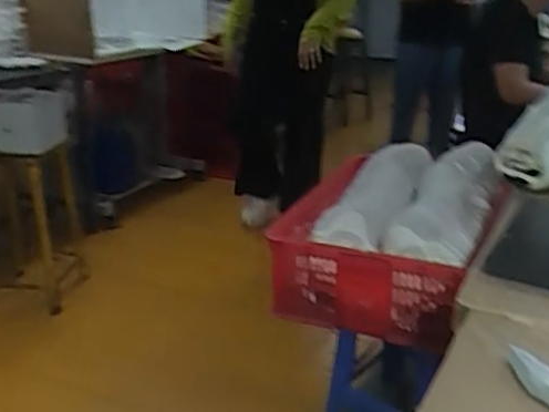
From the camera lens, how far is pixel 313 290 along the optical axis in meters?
1.302

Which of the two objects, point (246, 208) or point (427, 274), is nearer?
point (427, 274)

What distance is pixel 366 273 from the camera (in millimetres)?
1220

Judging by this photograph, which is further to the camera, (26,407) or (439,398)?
(26,407)

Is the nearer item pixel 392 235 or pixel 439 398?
pixel 439 398

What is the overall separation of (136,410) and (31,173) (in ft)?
2.560

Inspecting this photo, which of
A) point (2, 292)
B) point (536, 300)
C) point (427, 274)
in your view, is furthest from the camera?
point (2, 292)

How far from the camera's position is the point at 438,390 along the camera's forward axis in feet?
2.211

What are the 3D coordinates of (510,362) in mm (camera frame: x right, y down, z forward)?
(254, 169, 695)

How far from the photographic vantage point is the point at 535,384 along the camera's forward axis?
652 mm

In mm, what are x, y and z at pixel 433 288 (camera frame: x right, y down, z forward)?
(288, 149, 1176)

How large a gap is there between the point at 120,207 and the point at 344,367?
1.424m

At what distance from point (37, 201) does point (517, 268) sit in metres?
1.737

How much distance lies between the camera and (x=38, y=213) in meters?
2.374

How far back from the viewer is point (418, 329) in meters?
1.227

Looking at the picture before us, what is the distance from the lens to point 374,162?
1.684m

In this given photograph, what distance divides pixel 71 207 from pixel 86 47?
63.6cm

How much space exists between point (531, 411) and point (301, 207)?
904mm

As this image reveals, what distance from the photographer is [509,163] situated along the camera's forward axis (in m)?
1.236

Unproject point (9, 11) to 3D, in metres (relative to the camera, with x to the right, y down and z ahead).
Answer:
(-1.000, -0.735, 2.540)

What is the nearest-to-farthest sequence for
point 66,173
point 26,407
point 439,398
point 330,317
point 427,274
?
point 439,398, point 427,274, point 330,317, point 26,407, point 66,173

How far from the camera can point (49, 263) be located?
2426 mm

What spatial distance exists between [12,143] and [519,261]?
1.653 meters
